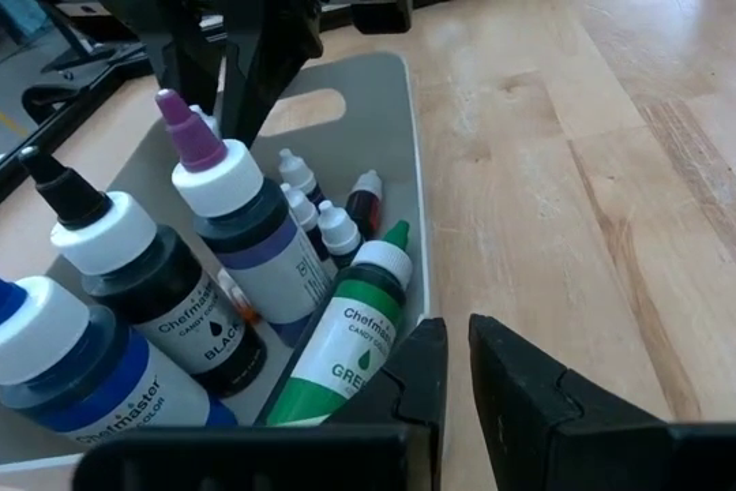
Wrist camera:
Input: Which way must you shift to be aligned with the blue-capped bottle at (55, 360): left or right?
[A] left
[B] right
Output: [A]
Input: Which way must you shift to be aligned with the green bottle at (344, 332): left or right?
[A] left
[B] right
Output: [A]
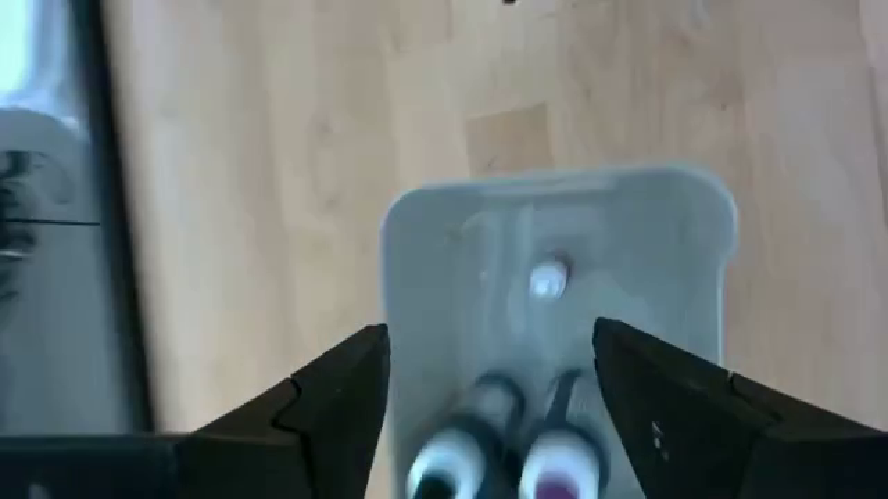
Input: Which way must you shift to be aligned with the tray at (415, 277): left or right?
[A] left
[B] right
Output: [A]
Input: Which way must you shift to be aligned with the small white-capped food coloring bottle: left or right?
[A] left
[B] right
Output: [B]
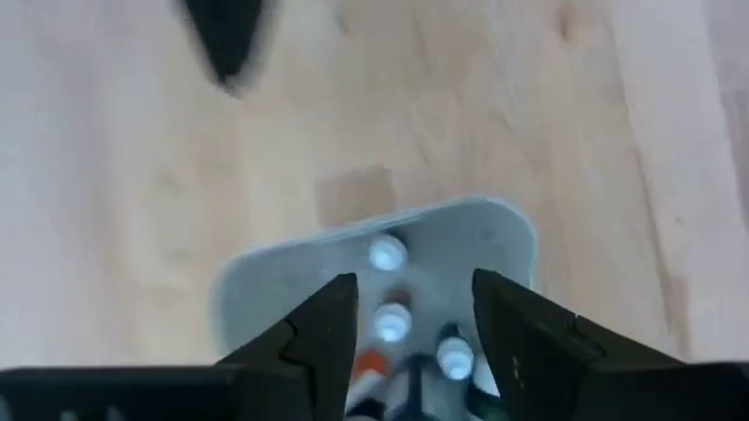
Input: Which way must you shift to be aligned with the tray at (492, 228): left or right?
[A] left
[B] right
Output: [B]
